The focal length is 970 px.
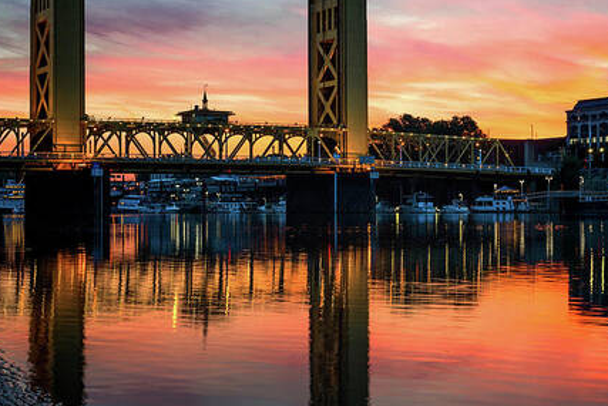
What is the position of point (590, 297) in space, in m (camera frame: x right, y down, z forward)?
(7.80, 2.57, 26.21)

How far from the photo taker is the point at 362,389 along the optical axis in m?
13.7

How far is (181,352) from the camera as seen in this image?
17000 millimetres

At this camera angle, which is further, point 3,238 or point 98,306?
point 3,238

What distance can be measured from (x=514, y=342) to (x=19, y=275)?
21.1m

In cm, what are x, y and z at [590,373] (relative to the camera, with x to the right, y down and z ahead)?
(438, 262, 1474)

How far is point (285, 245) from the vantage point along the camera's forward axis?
55469 millimetres

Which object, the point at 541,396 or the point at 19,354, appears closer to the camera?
the point at 541,396

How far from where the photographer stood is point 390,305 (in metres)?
24.1

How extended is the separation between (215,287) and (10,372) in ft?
48.7

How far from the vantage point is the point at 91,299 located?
25847 mm

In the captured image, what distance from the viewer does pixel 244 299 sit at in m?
25.6

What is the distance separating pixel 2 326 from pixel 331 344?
713cm

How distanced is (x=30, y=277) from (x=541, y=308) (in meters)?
18.1

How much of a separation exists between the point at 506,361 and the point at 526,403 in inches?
134

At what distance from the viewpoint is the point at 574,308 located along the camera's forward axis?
77.2 ft

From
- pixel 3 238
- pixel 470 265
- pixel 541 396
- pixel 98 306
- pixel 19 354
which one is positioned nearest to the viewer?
pixel 541 396

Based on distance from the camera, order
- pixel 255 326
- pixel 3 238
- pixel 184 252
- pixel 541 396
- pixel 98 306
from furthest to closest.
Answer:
pixel 3 238 > pixel 184 252 > pixel 98 306 > pixel 255 326 > pixel 541 396

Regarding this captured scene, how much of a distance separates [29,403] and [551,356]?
8.62 metres

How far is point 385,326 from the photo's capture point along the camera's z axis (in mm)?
20167

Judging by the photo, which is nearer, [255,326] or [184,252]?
[255,326]

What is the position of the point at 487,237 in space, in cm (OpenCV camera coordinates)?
(1297, 242, 6816)

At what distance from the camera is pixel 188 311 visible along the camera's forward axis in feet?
75.9
